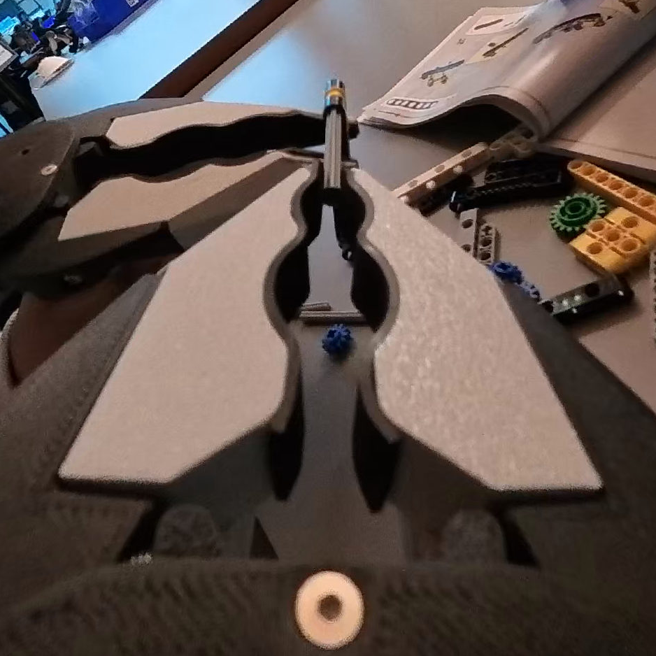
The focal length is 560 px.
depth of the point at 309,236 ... 12.7 cm
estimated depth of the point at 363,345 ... 25.2 cm
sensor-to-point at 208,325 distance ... 8.7 cm
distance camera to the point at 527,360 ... 8.2 cm
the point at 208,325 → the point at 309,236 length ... 4.7 cm
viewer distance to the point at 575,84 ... 23.9 cm
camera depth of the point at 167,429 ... 7.4 cm
